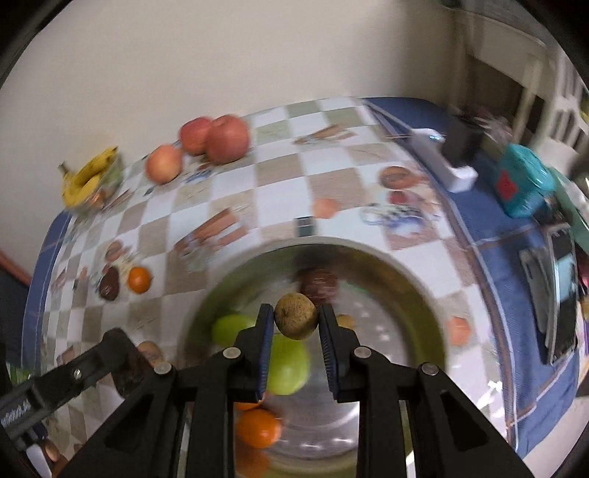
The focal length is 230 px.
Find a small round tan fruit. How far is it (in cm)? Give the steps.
Pixel: (295, 312)
Opposite edges: (279, 299), (312, 332)
Size in the image = √((312 − 279)² + (332 − 299)²) = 47 px
Real size ≈ 2.6 cm
Depth = focal length × real size ÷ size in the image = 230 × 2.6 ÷ 47 = 12.7 cm
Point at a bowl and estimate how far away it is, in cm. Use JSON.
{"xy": [393, 312], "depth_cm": 18.4}
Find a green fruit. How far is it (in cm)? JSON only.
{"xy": [225, 329], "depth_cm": 17.7}
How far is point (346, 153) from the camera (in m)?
0.29
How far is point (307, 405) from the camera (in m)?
0.16
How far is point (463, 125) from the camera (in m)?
0.18
